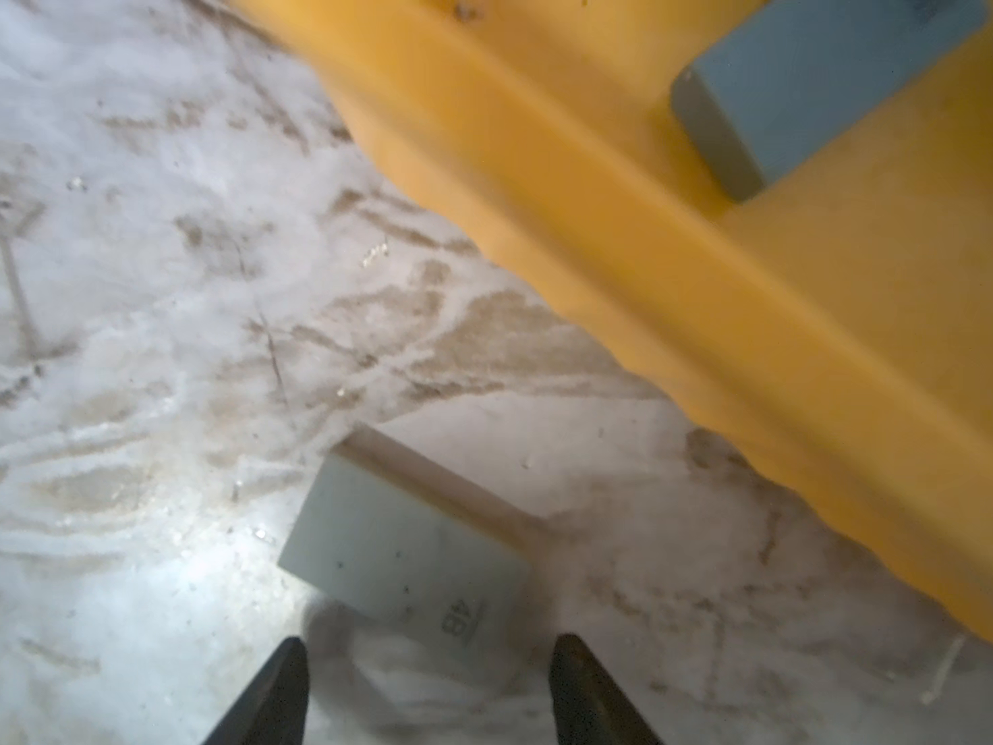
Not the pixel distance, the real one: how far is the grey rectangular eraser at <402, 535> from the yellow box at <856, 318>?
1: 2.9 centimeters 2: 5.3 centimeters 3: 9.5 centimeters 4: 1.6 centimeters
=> 3
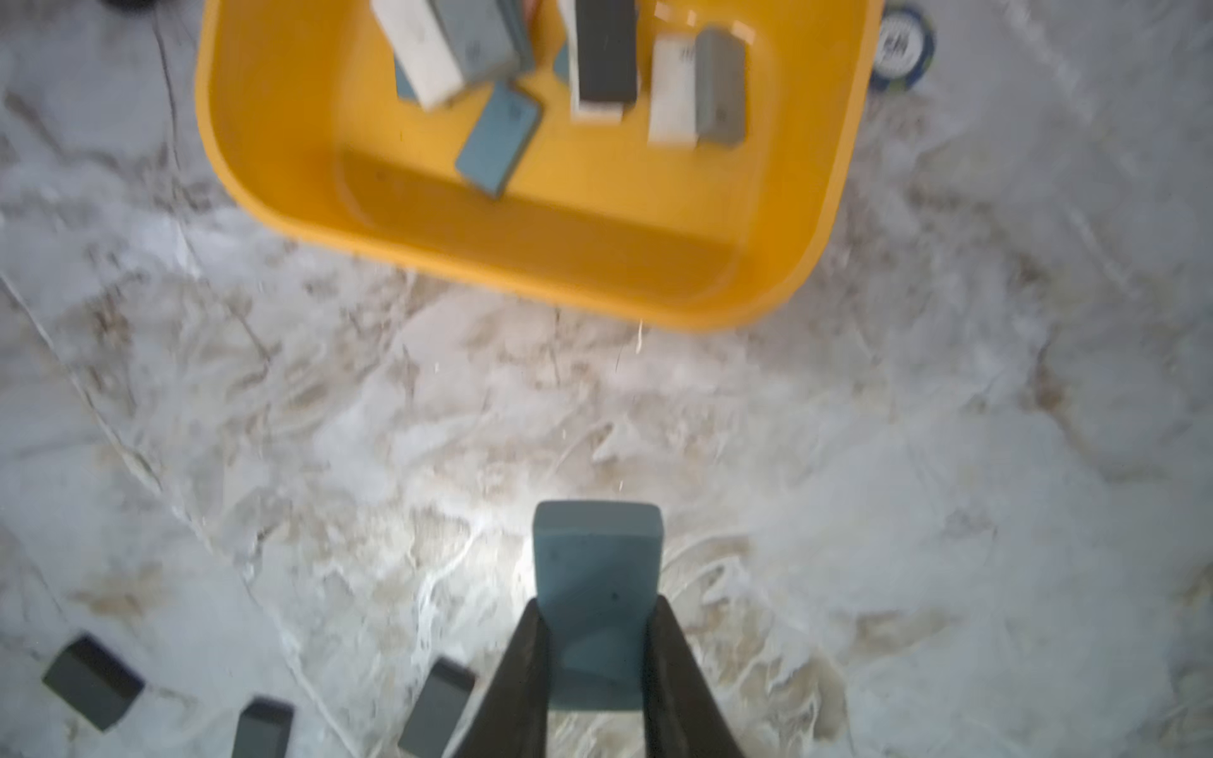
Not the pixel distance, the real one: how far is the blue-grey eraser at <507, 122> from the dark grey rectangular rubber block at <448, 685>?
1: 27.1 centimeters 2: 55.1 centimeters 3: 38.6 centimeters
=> 1
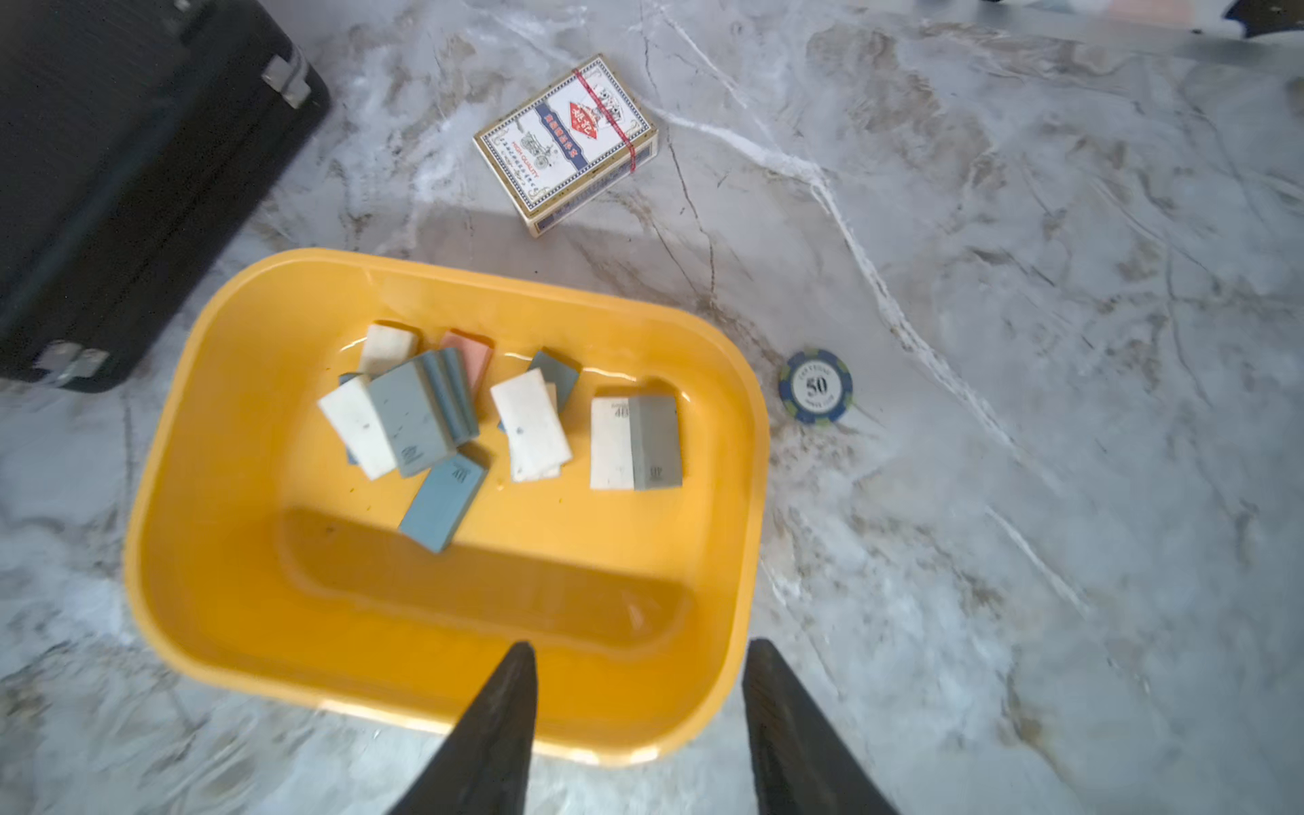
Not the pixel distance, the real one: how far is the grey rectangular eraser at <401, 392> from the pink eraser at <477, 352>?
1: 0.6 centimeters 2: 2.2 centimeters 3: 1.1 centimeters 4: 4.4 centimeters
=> 4
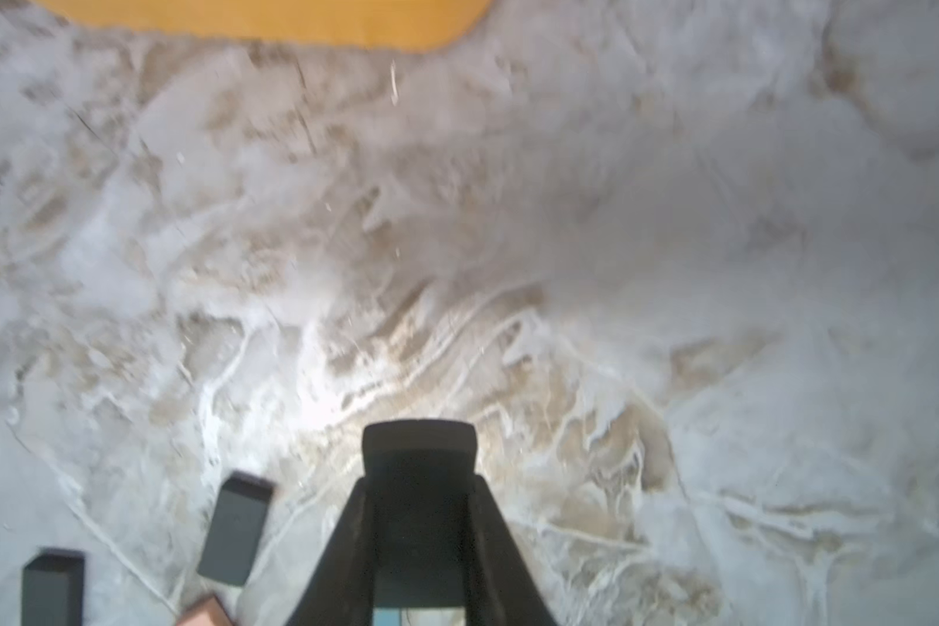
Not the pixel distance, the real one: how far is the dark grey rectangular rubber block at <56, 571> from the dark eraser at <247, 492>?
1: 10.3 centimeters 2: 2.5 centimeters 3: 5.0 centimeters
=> 1
